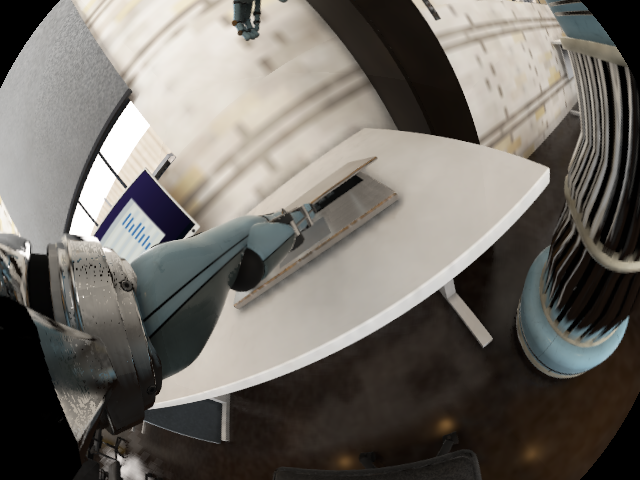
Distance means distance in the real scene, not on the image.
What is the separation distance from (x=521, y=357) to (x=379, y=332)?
66.6 centimetres

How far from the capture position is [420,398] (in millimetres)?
597

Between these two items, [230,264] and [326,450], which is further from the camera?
[326,450]

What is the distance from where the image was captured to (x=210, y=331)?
0.065 m

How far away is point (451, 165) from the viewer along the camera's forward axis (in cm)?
27.7

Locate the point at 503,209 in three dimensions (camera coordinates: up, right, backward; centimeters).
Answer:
(3.3, 20.1, -17.1)

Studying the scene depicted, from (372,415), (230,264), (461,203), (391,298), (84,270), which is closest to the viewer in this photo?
(84,270)

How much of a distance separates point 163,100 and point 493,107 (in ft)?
5.231

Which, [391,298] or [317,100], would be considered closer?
[391,298]

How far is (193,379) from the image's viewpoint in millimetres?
278

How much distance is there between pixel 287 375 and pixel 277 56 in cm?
150.5

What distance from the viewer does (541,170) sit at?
15.4cm

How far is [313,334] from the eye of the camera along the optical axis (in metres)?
0.222

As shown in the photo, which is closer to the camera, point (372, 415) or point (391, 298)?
point (391, 298)

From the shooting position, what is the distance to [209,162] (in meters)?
0.712

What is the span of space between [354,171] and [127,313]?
27.7cm

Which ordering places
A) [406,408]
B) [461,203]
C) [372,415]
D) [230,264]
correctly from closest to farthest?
1. [230,264]
2. [461,203]
3. [406,408]
4. [372,415]

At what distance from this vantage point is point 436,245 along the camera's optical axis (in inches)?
8.09

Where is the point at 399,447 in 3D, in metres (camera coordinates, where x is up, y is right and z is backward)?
(-0.771, 0.295, -0.483)

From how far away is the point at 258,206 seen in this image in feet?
2.617

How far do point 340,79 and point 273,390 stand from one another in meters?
1.547

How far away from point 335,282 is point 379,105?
771 mm

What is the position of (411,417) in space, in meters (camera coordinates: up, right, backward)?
(-0.672, 0.347, -0.557)
